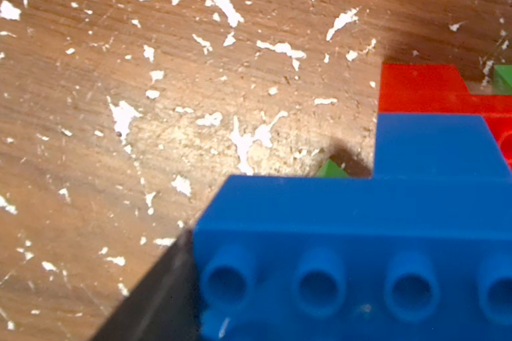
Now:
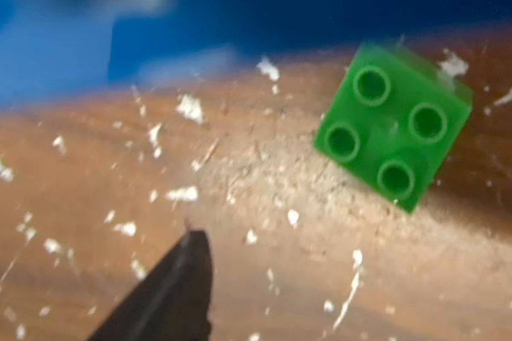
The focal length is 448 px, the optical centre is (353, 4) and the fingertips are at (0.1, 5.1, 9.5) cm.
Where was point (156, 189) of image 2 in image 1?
[145, 236]
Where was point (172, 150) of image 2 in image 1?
[163, 211]
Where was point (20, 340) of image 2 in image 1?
[9, 331]
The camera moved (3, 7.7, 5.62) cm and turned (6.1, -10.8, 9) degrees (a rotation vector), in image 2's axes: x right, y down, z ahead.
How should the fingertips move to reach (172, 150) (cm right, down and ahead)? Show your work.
Same point in image 1: (163, 211)
Lens distortion: small
With the camera's turn undone = (163, 211) rotated by (-6.1, 10.8, -9) degrees = (286, 280)
Parallax in y = 280 - 150 = 130 px
Pixels from centre = 280 - 4 = 276 px
Depth = (focal length * move down - pixels from centre * move ahead) / parallax = (448 * 7.7 - 276 * 5.62) / 130 = (3449.6 - 1551.12) / 130 = 1898.48 / 130 = 14.6 cm
Right of the camera ≈ -6.0 cm
Down from the camera ≈ 4.5 cm
From the fingertips = (right, down, depth) - fingertips = (-6.0, 4.5, 14.6) - (0.1, 5.1, 9.5) = (-6.1, -0.6, 5.1) cm
Between the fingers? no
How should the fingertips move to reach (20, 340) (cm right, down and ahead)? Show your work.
Same point in image 1: (9, 331)
Lens distortion: small
With the camera's turn undone = (9, 331) rotated by (-6.1, 10.8, -9) degrees = (159, 412)
Parallax in x = 159 - 20 = 139 px
Pixels from centre = 159 - 353 = -194 px
Depth = (focal length * move right - pixels from centre * move ahead) / parallax = (448 * 3 - (-194) * 5.62) / 139 = (1344 - (-1090.28)) / 139 = 2434.28 / 139 = 17.5 cm
Right of the camera ≈ -13.2 cm
Down from the camera ≈ 12.3 cm
From the fingertips = (right, down, depth) - fingertips = (-13.2, 12.3, 17.5) - (0.1, 5.1, 9.5) = (-13.3, 7.2, 8.0) cm
Between the fingers? no
